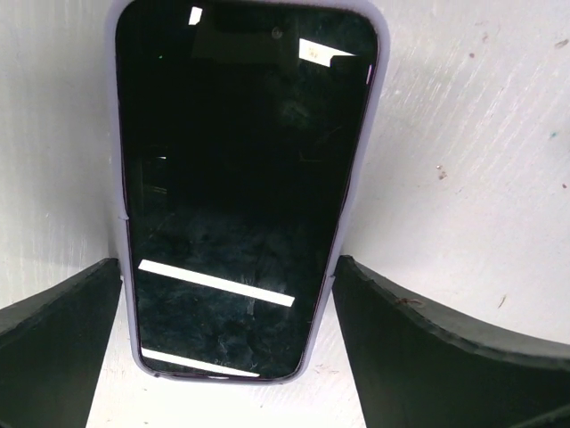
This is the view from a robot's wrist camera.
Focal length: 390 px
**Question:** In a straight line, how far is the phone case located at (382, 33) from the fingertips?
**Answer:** 93 mm

